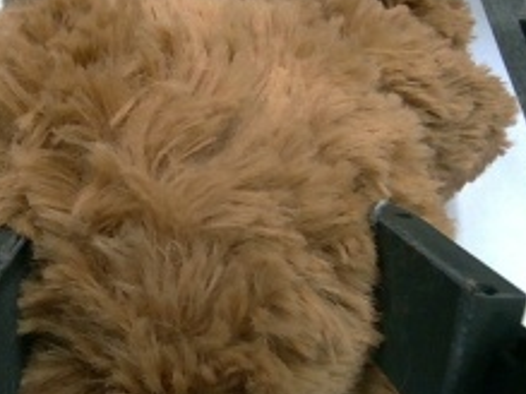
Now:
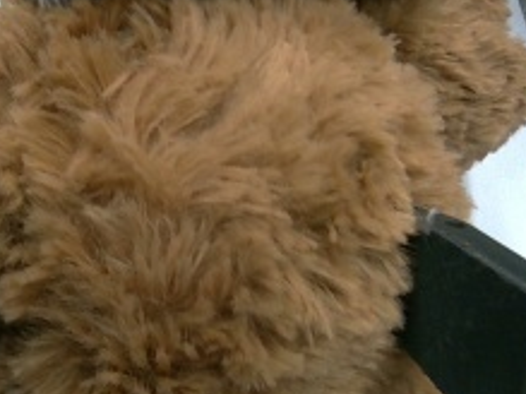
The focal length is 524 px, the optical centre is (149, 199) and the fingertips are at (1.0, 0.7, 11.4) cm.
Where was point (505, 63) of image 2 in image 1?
[471, 89]
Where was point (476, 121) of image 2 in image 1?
[446, 147]
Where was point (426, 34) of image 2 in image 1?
[385, 62]
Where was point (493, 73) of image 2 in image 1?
[459, 99]
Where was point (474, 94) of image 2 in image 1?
[439, 119]
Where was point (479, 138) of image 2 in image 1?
[451, 164]
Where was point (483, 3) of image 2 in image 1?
[445, 11]
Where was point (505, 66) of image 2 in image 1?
[471, 92]
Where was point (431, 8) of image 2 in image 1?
[391, 36]
